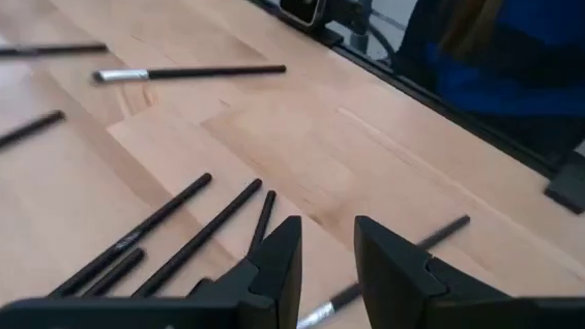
What's the distance to the dark-handled brush located at (x=443, y=231) from the camera position (centimeters)? Leave out the unit.
19.2

I want the depth gap: how far behind pixel (x=431, y=245) is pixel (x=123, y=17) (centimeters)? Leave out the unit.
11.3

Distance from camera: which is greater, pixel (x=343, y=277) or pixel (x=549, y=190)?
pixel (x=549, y=190)

Pixel (x=144, y=246) vs pixel (x=138, y=157), which is nearer the lens?
pixel (x=144, y=246)

Quick one: depth of pixel (x=133, y=246) (centimeters)? Leave out the unit.
16.5

